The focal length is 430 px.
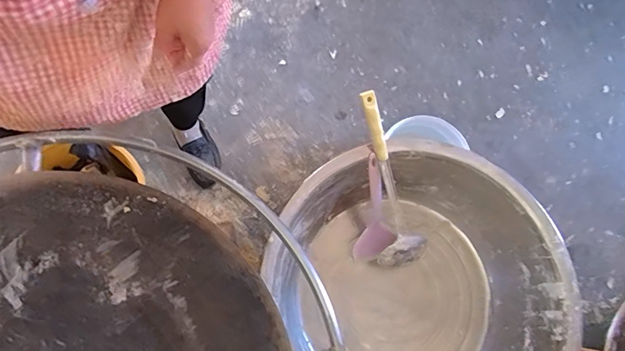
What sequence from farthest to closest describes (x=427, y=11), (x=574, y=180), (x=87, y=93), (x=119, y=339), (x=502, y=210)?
(x=427, y=11) > (x=574, y=180) > (x=502, y=210) > (x=87, y=93) > (x=119, y=339)

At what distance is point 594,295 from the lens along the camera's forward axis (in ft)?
3.730

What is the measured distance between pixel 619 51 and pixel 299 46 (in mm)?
984

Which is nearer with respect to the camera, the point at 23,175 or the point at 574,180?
the point at 23,175

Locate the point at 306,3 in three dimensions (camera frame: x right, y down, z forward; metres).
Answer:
(-0.019, -0.536, 1.330)

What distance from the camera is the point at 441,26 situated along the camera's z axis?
53.38 inches

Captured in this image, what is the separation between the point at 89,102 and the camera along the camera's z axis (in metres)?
0.640

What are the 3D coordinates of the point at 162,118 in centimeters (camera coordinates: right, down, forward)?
(-41.1, -15.6, 116.9)

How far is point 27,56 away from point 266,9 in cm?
90.3

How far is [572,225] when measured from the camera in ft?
3.799

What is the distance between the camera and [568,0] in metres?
1.409

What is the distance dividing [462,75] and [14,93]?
3.798 feet

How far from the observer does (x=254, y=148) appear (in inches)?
46.20

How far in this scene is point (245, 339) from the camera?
0.515 metres

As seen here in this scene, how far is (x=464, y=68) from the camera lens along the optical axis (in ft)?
4.322

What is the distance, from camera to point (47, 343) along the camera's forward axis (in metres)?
0.488

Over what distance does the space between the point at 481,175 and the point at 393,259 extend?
23.0cm

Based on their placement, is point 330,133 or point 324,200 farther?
point 330,133

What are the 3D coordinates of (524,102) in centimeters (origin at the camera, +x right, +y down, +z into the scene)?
(64.0, -22.0, 128.3)

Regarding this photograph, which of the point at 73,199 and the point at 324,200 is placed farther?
the point at 324,200

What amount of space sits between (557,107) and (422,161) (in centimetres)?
70.0

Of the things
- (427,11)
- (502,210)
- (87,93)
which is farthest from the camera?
(427,11)

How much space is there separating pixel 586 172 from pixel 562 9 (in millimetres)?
572
